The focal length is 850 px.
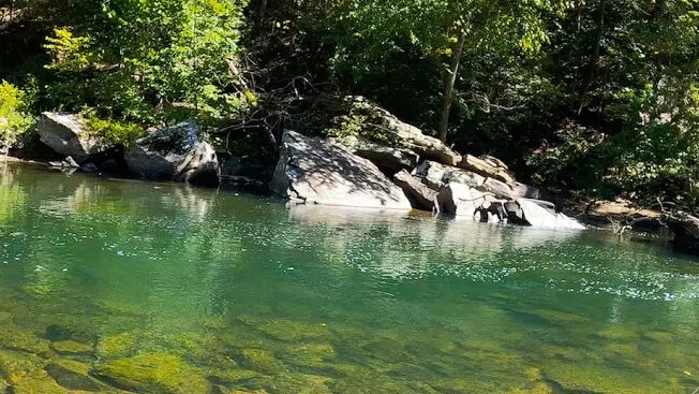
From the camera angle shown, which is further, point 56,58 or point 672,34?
point 56,58

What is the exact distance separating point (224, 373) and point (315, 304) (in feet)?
8.63

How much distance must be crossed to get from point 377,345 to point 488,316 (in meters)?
2.13

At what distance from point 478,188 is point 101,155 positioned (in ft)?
33.8

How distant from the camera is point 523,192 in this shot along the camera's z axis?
76.6 feet

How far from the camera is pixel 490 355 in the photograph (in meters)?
7.58

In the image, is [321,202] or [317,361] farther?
[321,202]

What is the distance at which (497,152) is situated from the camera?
26746mm

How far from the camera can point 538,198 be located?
23.7 m

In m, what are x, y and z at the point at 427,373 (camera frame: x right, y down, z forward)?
(0.63, 1.43, 6.84)

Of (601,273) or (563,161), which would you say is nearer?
(601,273)

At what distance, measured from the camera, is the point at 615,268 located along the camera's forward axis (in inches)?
551

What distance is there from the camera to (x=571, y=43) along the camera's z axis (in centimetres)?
2769

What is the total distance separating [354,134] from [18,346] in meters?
17.2

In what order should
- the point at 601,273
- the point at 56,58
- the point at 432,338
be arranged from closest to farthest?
the point at 432,338 → the point at 601,273 → the point at 56,58

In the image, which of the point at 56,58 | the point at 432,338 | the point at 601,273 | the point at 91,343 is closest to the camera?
the point at 91,343

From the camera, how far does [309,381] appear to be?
6.28 m

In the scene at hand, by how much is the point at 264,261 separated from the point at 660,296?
18.0 ft

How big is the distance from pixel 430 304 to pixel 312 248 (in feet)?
11.7

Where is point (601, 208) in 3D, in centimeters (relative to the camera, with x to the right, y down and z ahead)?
(705, 33, 2343)

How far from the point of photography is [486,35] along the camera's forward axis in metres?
22.7

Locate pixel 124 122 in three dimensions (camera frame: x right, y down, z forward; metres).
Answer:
(-6.35, -2.09, 24.17)

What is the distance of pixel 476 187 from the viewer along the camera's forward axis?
2184 cm
